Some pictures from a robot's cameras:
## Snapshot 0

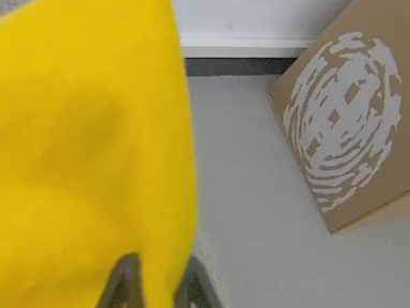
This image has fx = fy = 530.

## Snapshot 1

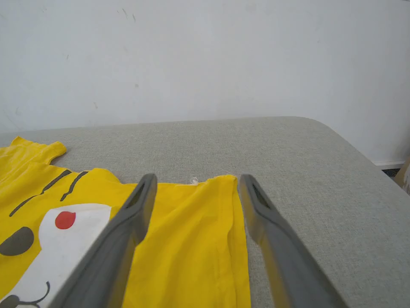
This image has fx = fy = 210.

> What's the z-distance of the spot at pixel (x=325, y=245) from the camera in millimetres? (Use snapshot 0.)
732
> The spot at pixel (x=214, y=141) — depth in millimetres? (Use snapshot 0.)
746
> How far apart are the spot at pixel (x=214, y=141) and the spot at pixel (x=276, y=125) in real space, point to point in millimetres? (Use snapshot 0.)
115
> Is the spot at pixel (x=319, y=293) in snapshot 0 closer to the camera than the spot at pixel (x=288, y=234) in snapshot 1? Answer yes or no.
no
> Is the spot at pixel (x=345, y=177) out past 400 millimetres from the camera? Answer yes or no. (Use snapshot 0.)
yes
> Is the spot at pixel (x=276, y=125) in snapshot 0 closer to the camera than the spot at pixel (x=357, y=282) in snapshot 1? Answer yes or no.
no
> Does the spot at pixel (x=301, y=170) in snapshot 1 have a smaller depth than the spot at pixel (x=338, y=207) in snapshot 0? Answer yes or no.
yes
